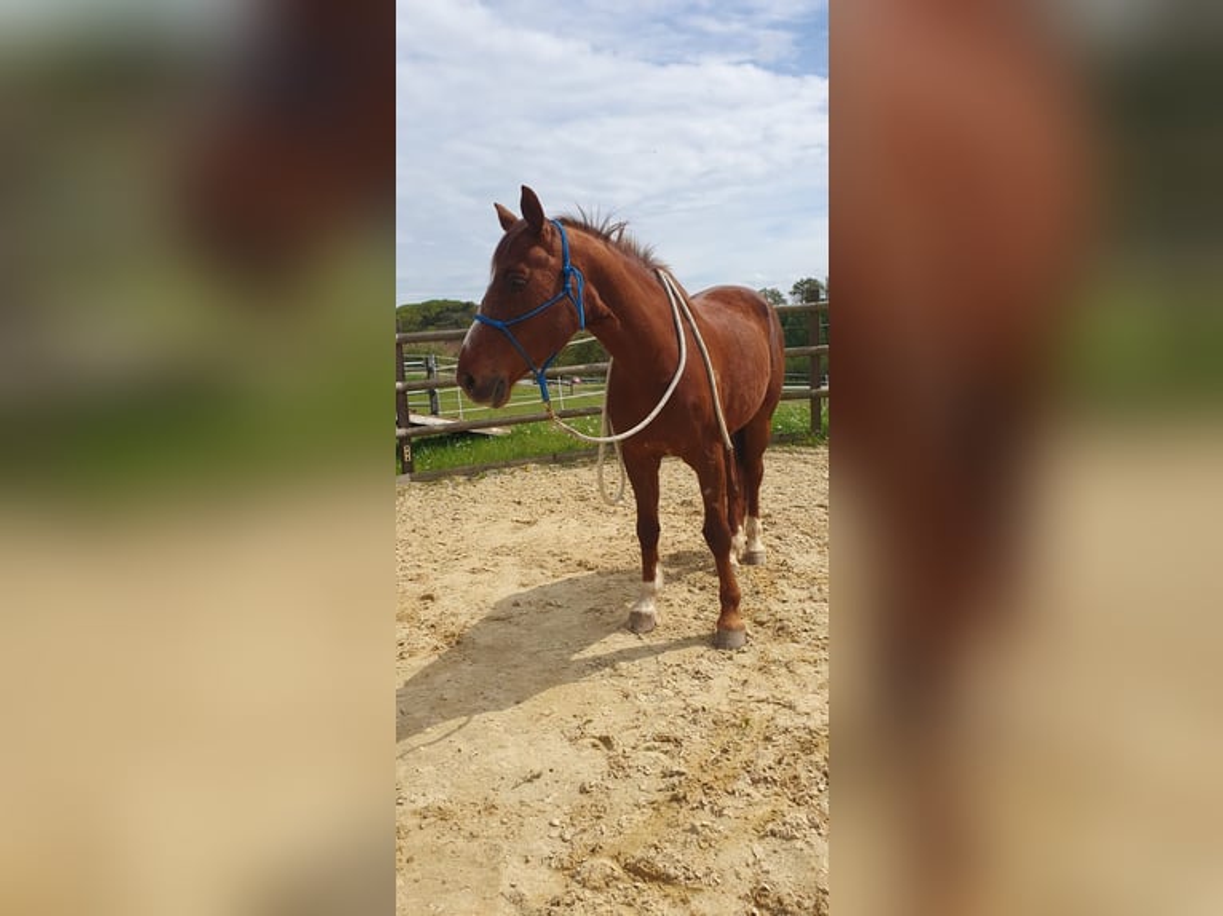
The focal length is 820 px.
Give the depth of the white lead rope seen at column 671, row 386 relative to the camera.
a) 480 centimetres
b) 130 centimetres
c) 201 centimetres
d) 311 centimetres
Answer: d
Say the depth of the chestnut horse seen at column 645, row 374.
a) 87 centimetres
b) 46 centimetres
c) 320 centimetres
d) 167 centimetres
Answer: c
